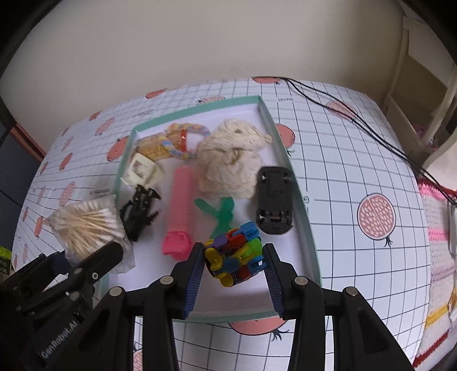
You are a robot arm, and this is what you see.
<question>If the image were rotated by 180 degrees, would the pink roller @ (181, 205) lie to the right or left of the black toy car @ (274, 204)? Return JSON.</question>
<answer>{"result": "right"}</answer>
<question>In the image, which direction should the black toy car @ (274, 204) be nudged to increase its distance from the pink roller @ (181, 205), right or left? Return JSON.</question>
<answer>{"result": "right"}</answer>
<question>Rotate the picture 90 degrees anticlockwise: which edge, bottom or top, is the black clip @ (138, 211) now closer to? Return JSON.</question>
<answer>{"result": "bottom"}</answer>
